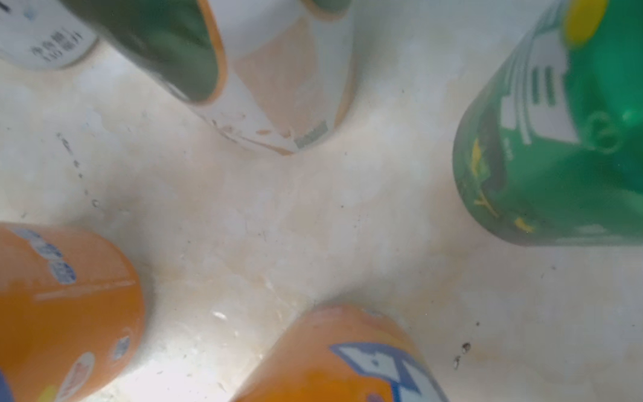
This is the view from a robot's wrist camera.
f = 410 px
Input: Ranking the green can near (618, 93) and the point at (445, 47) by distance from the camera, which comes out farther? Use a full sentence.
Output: Of the pair the green can near (618, 93) and the point at (445, 47), the one farther out is the point at (445, 47).
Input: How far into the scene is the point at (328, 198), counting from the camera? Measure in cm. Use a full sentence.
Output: The depth of the point at (328, 198) is 16.9cm.
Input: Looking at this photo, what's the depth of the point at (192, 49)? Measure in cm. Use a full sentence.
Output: Relative to the camera, the point at (192, 49) sits at a depth of 7.6cm.
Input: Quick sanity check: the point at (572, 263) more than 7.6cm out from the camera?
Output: yes
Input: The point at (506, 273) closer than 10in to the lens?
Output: yes
